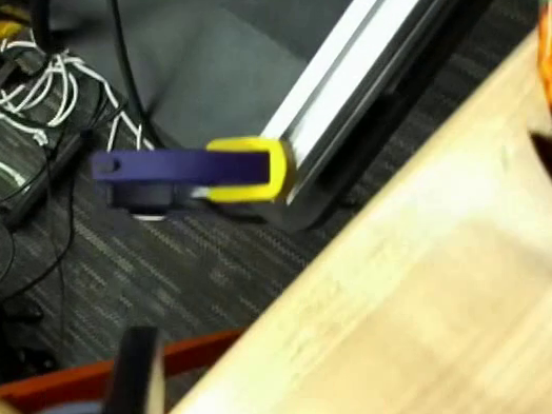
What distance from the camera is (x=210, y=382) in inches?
10.20

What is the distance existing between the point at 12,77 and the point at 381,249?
149.1cm

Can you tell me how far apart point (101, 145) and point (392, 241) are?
1.317m

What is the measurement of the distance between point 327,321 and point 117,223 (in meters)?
1.268

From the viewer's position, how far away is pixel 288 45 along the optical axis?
0.374m

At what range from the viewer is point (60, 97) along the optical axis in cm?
152.0

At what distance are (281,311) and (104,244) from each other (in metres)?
1.274

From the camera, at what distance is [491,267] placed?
0.721 ft

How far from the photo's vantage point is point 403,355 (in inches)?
9.04

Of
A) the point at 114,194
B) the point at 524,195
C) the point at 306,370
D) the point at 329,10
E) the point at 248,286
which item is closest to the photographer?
the point at 524,195

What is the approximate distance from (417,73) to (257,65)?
0.078 m

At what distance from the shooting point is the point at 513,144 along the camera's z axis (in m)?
0.220

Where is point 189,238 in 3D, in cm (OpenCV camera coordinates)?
(-15.8, 5.8, 139.3)

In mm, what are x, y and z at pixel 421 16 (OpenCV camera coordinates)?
(61, -80, 337)

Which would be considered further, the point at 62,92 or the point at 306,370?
the point at 62,92

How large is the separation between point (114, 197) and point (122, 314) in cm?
101.6

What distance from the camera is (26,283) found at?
5.048ft

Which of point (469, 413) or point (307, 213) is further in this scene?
point (307, 213)

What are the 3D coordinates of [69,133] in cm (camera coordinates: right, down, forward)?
(-40.5, -14.3, 150.7)

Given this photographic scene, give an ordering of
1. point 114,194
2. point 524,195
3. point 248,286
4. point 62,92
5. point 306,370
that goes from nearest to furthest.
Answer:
point 524,195 → point 306,370 → point 114,194 → point 248,286 → point 62,92

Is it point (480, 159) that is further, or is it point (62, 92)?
point (62, 92)

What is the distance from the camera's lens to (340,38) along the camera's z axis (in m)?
0.338

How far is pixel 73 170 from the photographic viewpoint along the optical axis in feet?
4.966
